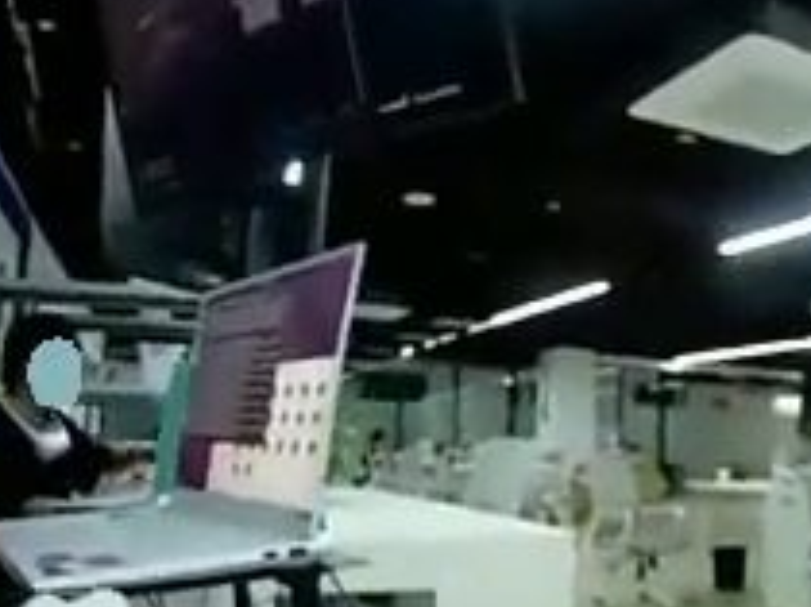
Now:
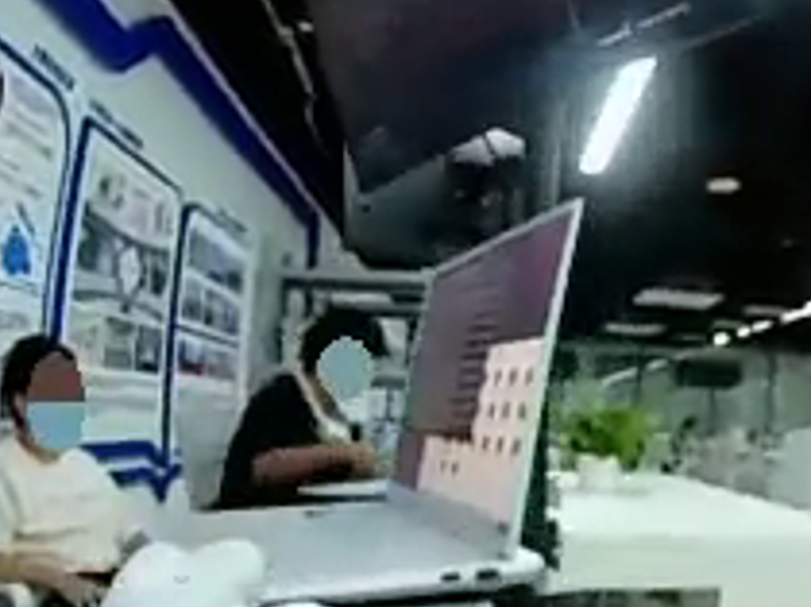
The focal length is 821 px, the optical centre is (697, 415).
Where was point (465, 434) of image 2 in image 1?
[257, 440]
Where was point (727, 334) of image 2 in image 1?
[414, 346]
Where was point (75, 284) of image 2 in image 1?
out of view
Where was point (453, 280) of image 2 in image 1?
[231, 303]
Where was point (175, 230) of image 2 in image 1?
out of view
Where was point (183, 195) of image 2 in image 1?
out of view
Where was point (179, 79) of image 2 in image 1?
out of view
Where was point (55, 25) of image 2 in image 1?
out of view
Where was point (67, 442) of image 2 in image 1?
out of view
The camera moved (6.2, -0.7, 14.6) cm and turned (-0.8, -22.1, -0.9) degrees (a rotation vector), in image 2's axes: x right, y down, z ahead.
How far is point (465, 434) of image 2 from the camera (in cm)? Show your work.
In image 1: (257, 440)
Lens distortion: too large to triangulate
Estimated depth ≈ 63.3 cm
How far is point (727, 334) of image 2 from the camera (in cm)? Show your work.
In image 1: (414, 346)
Lens distortion: too large to triangulate
Estimated depth ≈ 507.8 cm
